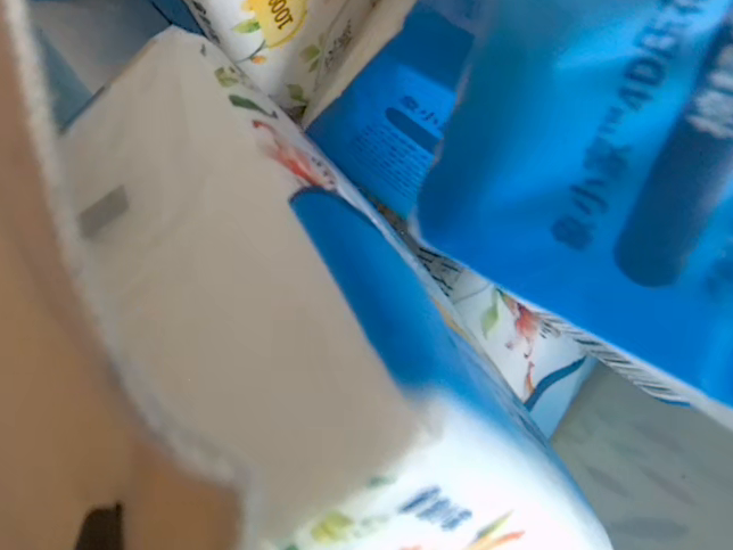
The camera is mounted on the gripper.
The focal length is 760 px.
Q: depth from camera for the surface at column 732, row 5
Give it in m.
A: About 0.099m.
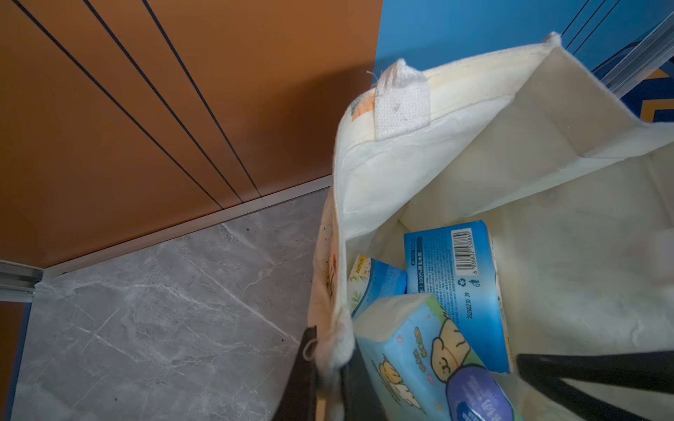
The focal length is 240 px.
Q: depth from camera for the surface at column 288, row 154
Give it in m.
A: About 0.380m.
